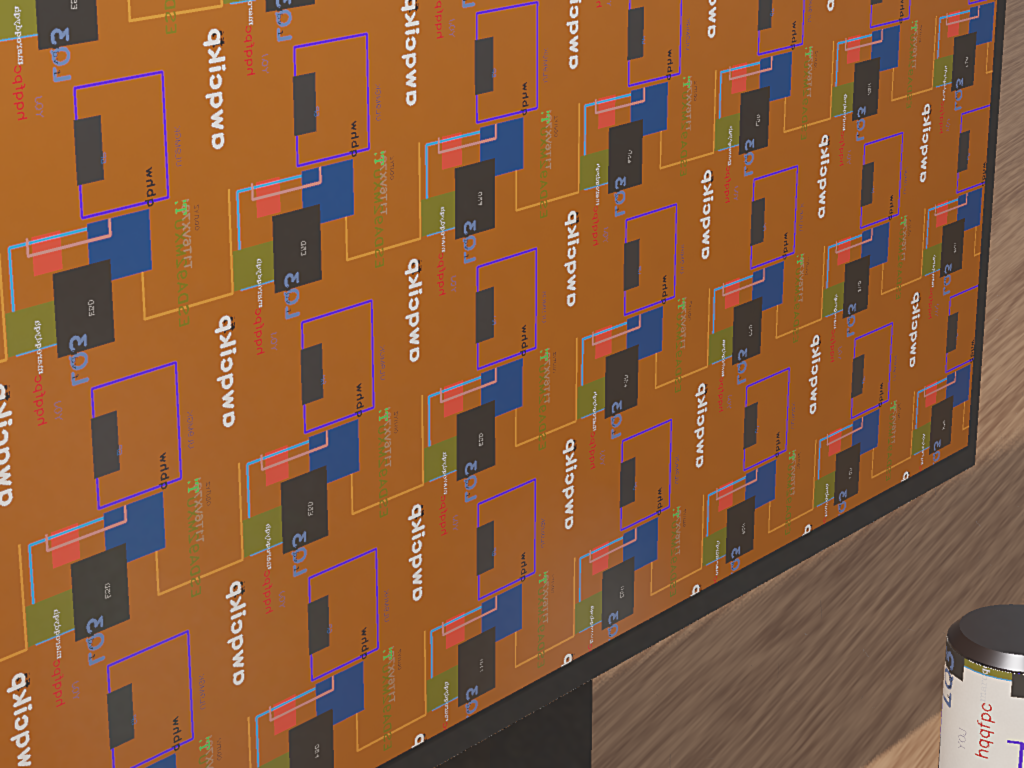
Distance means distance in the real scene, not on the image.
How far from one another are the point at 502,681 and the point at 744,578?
0.139 m

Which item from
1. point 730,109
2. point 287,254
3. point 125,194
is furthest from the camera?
point 730,109

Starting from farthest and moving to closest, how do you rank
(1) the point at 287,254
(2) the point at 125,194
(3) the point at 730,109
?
(3) the point at 730,109, (1) the point at 287,254, (2) the point at 125,194

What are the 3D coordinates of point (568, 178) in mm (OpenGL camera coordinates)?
(17, 62, -689)

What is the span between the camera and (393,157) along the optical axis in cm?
62.4

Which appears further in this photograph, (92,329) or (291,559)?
(291,559)

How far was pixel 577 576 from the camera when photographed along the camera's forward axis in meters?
0.735

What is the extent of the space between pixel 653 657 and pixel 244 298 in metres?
0.549

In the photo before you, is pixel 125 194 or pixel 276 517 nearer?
pixel 125 194

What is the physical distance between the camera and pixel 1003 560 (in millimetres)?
1216

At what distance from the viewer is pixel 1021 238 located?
1.879m

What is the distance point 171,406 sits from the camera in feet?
1.890

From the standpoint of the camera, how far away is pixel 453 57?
636 mm

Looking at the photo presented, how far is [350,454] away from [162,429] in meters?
0.074

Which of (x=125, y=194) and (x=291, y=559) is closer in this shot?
(x=125, y=194)

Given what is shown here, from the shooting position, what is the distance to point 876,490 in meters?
0.886

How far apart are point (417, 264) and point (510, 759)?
188 millimetres

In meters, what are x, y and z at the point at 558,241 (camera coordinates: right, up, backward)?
(0.014, 0.043, -0.692)

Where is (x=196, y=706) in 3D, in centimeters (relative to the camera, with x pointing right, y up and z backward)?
(-8.3, -8.5, -60.5)

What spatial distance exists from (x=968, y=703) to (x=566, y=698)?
0.472 feet

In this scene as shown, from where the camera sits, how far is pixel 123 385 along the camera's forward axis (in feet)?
1.843

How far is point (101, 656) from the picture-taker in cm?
57.4

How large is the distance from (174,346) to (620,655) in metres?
0.248
